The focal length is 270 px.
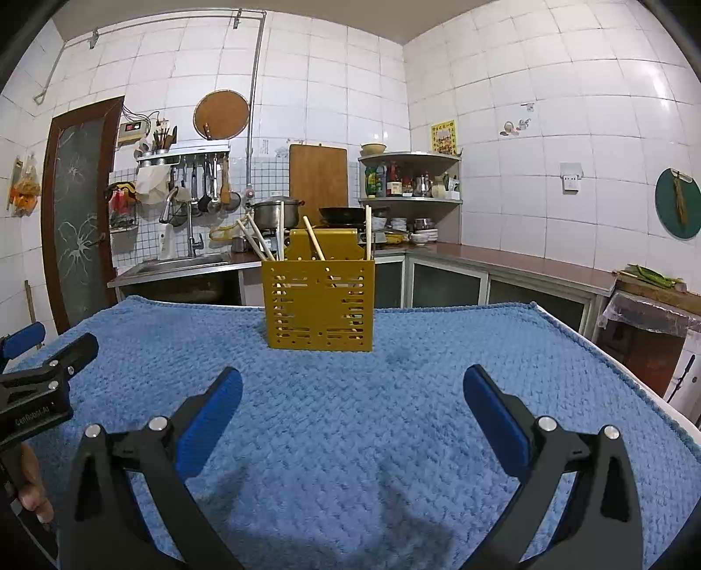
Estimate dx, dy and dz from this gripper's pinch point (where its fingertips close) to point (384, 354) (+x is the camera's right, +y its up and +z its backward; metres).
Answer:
(0.046, -0.055, -0.236)

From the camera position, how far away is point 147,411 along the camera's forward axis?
209mm

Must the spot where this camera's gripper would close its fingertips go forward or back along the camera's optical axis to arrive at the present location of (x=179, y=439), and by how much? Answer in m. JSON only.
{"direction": "back", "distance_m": 0.072}

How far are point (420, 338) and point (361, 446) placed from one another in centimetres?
23.7

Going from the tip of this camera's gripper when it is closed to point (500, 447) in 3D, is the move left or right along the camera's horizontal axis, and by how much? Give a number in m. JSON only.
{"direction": "right", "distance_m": 0.048}

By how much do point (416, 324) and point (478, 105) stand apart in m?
1.807

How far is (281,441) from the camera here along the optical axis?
0.204 metres

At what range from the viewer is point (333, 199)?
181.4cm

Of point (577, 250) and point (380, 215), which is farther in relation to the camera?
point (380, 215)

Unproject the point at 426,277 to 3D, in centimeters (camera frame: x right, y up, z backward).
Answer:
(40.6, 5.8, -141.7)

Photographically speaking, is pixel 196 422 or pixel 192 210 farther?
pixel 192 210

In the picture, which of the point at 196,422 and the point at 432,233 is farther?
the point at 432,233

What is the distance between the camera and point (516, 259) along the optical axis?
3.805ft

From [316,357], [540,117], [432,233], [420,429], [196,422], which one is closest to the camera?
[196,422]

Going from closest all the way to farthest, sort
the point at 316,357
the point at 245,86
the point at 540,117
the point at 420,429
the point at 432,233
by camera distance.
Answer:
the point at 420,429
the point at 316,357
the point at 540,117
the point at 245,86
the point at 432,233

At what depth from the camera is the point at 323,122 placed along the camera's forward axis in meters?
1.661

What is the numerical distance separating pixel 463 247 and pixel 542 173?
2.335 ft

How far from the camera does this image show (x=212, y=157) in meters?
1.301

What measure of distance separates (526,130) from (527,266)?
945mm

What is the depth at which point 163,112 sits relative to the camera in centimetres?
110.2

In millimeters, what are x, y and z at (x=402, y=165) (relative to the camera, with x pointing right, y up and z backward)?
(376, 895, -1799)

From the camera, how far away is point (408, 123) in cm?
201.9

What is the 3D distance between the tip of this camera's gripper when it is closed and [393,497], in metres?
0.120

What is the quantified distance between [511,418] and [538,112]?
1816 millimetres

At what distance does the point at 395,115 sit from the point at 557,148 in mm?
1376

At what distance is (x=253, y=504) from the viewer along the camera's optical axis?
13.7 cm

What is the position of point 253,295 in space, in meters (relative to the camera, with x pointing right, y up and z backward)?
(-0.444, -0.035, -1.172)
